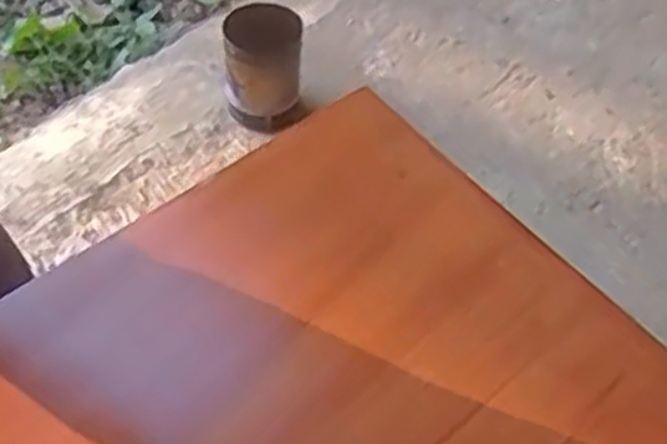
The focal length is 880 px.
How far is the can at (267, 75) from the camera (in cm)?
115.8
